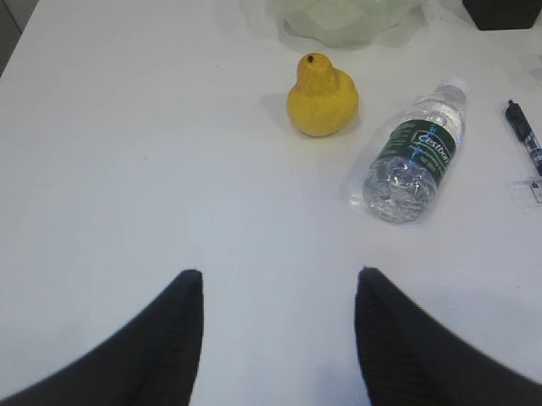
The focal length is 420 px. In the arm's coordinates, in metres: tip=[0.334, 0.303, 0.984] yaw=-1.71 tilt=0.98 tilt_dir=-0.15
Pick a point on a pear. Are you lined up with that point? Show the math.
Pear: pixel (322, 94)
Where the gripper would land if lowered vertically: below the picture
Offset right in the picture ≈ 0.048 m
Offset up in the picture ≈ 0.268 m
Picture right, in the arm's axes = (cos(yaw), sin(yaw)) = (cos(-1.71), sin(-1.71)) = (-0.139, -0.990)
Picture up, in the arm's axes = (-sin(yaw), cos(yaw)) = (0.990, -0.139)
Move = offset right × picture right + offset up × picture up = 0.048 × (-0.139, -0.990) + 0.268 × (0.990, -0.139) = (0.259, -0.085) m
New position = tip + move = (0.334, 0.303) + (0.259, -0.085) = (0.593, 0.218) m
Length of the move = √(0.259² + (-0.085)²) = 0.273 m
Lined up (within 0.02 m)? 0.273 ≥ 0.02, so no
